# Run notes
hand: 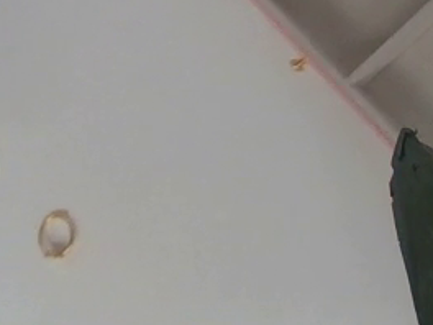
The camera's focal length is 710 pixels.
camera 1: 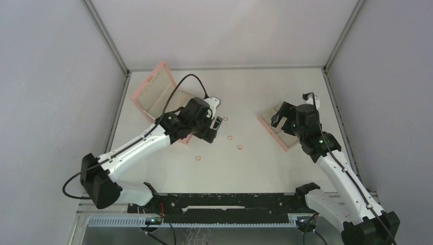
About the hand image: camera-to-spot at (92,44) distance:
14.3 inches.
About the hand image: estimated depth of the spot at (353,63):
12.3 inches.
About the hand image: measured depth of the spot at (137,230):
14.2 inches.
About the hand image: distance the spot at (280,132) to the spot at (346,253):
2.4 inches.
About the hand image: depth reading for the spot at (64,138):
14.7 inches.
